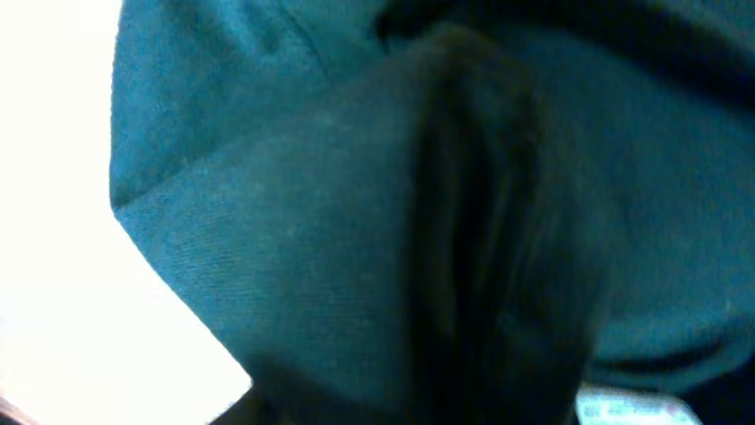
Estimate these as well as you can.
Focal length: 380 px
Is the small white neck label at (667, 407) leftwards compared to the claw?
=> no
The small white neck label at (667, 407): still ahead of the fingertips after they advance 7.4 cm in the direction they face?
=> no
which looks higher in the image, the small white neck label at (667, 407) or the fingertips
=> the fingertips
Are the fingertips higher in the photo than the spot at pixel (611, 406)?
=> yes
